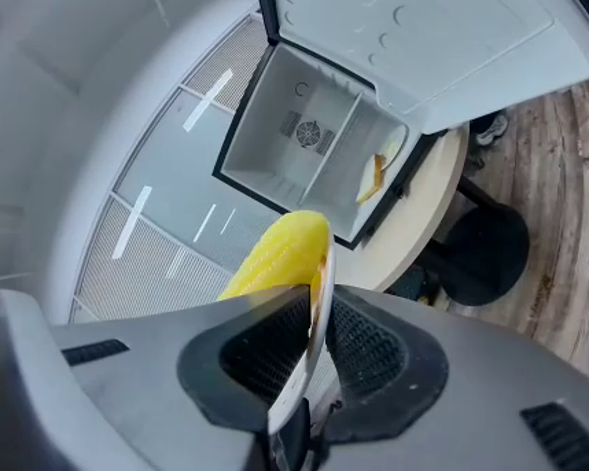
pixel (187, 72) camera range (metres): 1.4
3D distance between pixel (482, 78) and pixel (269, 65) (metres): 0.4
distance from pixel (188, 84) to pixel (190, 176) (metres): 0.8
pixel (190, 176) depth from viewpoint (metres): 1.5
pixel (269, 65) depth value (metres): 0.4
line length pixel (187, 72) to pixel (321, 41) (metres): 1.8
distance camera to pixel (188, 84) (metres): 1.4
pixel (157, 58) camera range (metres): 1.3
